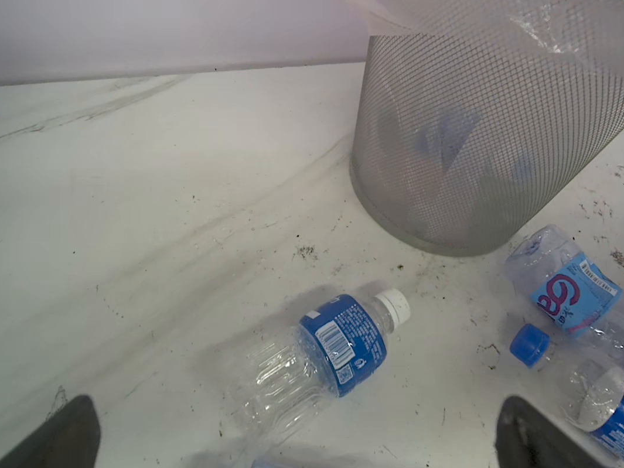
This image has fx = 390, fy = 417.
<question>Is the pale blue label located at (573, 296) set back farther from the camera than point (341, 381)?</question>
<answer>Yes</answer>
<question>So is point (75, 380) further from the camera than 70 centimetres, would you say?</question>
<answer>No</answer>
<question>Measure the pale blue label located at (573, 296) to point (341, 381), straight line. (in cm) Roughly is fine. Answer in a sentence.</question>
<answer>Measured in 3D, the distance from the pale blue label located at (573, 296) to point (341, 381) is 22 centimetres.</answer>
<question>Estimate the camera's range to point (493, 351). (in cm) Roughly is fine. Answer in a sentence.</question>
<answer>The depth of point (493, 351) is 39 centimetres.</answer>
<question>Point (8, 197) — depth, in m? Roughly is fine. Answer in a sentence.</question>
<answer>In camera coordinates, point (8, 197) has a depth of 0.42 metres.</answer>
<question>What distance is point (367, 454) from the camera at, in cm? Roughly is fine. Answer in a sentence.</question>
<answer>The camera is separated from point (367, 454) by 33 centimetres.</answer>
